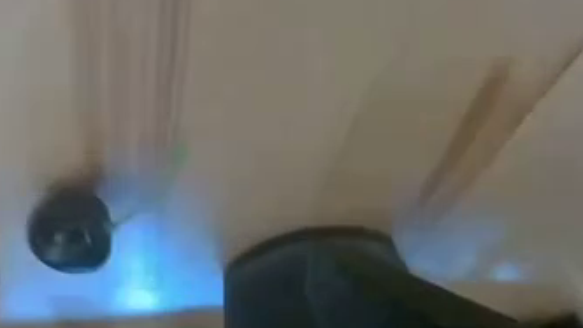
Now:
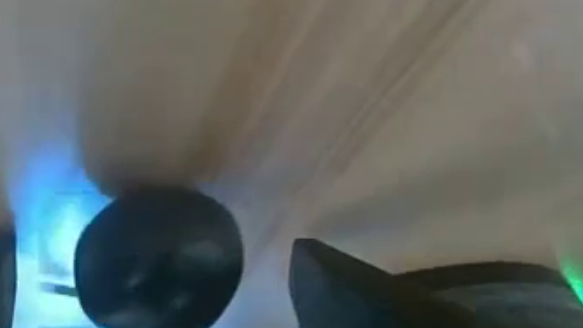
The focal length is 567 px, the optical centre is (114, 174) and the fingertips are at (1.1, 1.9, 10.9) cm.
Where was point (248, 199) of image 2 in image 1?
[134, 190]
